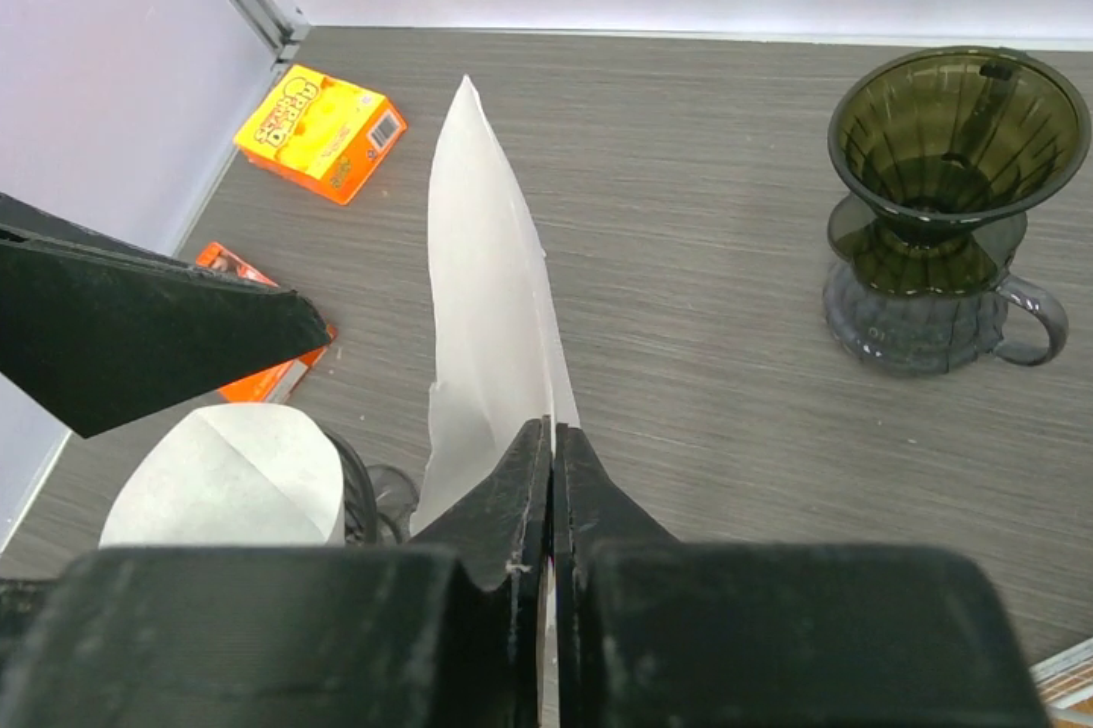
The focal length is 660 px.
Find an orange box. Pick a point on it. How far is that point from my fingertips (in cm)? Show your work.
Where the fingertips would meet: at (550, 440), depth ≈ 14.9 cm
Orange box: at (321, 132), depth ≈ 61.5 cm
Forward = object depth - fingertip depth = 61.5 - 14.9 = 46.6 cm
Right of the fingertips ≈ -22.6 cm
Down from the fingertips ≈ -23.7 cm
Total distance = sqrt(forward^2 + right^2 + down^2) = sqrt(46.6^2 + (-22.6)^2 + (-23.7)^2) = 57.0 cm
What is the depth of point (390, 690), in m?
0.030
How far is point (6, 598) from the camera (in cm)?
8.6
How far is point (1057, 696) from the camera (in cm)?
33.7
